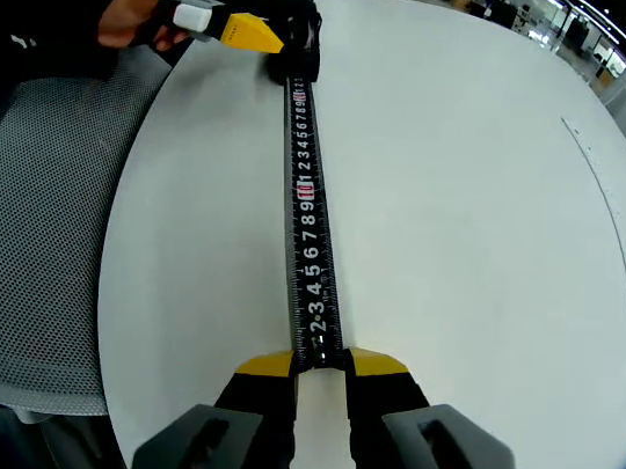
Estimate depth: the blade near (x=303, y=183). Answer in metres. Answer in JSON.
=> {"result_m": 0.147}
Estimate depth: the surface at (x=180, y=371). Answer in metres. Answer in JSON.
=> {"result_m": 0.125}
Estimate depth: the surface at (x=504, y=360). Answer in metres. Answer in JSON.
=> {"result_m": 0.112}
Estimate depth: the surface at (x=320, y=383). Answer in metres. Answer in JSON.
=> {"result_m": 0.120}
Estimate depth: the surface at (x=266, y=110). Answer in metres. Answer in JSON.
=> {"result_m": 0.198}
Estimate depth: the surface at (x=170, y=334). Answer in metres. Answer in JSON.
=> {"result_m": 0.134}
